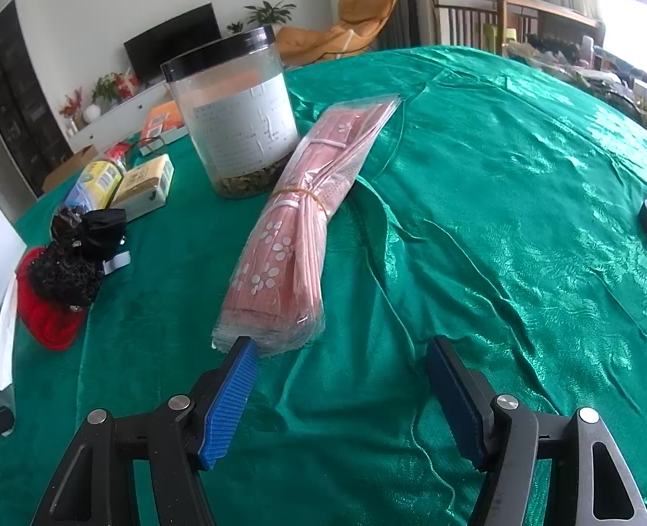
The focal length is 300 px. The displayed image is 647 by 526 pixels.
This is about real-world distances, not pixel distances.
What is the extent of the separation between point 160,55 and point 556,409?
10.150 ft

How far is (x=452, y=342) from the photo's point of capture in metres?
0.118

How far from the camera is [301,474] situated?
9.6 centimetres

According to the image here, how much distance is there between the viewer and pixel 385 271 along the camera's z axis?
0.146m

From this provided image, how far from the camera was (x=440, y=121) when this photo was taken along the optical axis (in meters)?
0.251

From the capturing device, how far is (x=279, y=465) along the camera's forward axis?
3.94 inches

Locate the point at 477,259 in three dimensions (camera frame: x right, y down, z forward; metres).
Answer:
(0.080, -0.002, 0.143)

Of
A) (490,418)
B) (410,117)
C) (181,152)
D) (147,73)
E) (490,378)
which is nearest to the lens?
(490,418)

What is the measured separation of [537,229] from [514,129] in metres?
0.141

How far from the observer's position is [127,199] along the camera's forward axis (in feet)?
0.763

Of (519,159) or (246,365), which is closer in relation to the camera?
(246,365)

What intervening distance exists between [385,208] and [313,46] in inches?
73.99

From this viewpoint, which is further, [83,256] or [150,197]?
[150,197]

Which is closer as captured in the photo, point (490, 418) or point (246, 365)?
point (490, 418)

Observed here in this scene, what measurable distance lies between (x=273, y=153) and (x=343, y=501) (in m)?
0.209

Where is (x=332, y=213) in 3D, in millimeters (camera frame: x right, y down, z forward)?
(5, -28, 170)

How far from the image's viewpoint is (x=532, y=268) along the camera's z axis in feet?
0.433

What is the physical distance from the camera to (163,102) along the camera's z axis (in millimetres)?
2131

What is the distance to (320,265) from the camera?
14.5cm

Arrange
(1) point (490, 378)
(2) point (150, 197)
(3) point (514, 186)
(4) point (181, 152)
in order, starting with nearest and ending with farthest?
(1) point (490, 378) < (3) point (514, 186) < (2) point (150, 197) < (4) point (181, 152)

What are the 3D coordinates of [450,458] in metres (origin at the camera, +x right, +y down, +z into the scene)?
(0.046, 0.073, 0.088)

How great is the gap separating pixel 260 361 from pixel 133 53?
3088 mm

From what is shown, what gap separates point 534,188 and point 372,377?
0.169m
